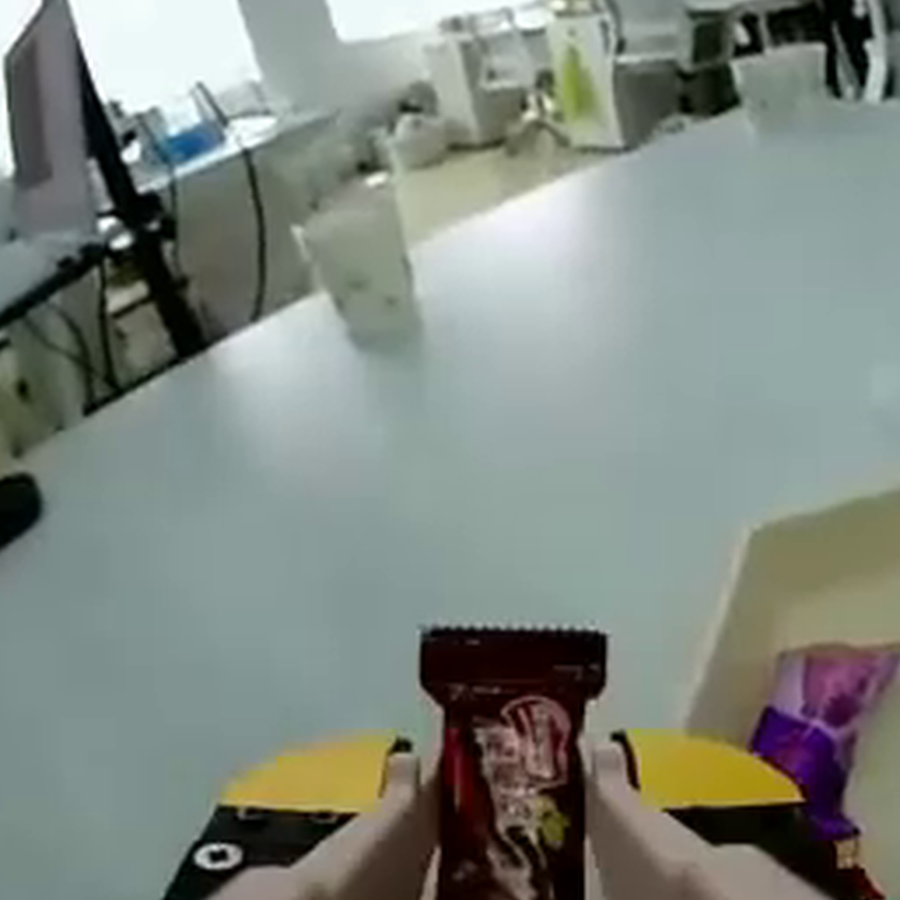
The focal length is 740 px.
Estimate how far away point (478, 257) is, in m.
0.596
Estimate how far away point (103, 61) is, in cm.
355.6
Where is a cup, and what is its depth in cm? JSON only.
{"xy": [348, 239], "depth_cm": 47.8}
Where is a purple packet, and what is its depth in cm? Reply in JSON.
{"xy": [831, 688], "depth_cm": 17.8}
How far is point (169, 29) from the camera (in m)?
3.746
